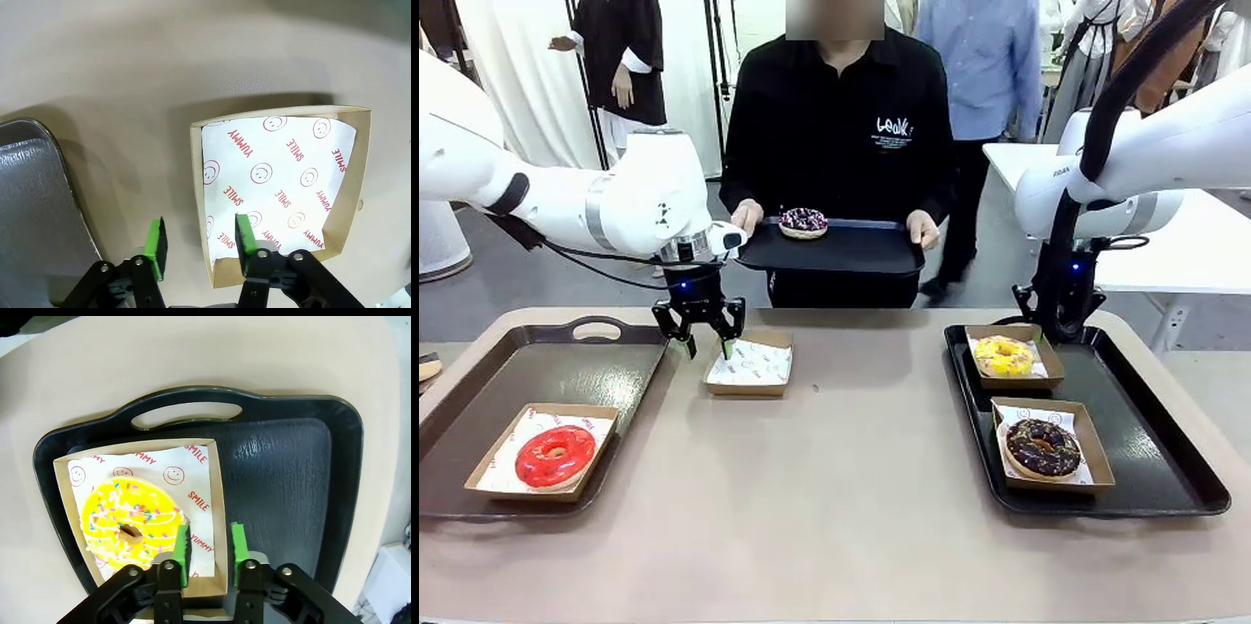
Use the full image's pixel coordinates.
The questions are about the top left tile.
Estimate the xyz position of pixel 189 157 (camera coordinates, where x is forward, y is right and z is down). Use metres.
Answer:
(0.166, -0.011, 0.001)

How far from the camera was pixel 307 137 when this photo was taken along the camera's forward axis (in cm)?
16.8

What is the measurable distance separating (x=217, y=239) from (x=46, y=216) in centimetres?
15.4

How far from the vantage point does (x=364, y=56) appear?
0.152 meters

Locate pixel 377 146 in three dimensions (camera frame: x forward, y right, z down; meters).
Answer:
(0.184, 0.170, -0.011)

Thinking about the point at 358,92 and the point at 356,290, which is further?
the point at 356,290

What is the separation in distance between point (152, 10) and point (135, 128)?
0.269ft

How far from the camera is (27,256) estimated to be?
0.595ft

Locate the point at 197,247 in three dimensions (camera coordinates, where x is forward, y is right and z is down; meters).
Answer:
(0.198, -0.007, 0.082)

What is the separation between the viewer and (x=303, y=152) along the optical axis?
0.172 m

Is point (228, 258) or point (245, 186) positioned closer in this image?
point (245, 186)

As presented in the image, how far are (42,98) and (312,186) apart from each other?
0.231 m

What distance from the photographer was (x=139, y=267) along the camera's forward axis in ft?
0.319

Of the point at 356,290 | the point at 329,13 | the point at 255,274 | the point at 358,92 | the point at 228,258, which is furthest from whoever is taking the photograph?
the point at 356,290

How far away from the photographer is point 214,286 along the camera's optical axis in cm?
17.7

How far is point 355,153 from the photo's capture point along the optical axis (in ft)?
0.520

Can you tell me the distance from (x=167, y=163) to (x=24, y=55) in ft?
0.465

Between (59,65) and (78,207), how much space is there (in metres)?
0.110

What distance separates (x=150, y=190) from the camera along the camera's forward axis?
6.78 inches

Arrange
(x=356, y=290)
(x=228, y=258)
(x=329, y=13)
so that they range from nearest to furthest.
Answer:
1. (x=329, y=13)
2. (x=228, y=258)
3. (x=356, y=290)

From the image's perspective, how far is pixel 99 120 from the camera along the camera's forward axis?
0.490ft

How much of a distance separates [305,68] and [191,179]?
0.120 meters

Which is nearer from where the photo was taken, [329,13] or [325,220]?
[329,13]
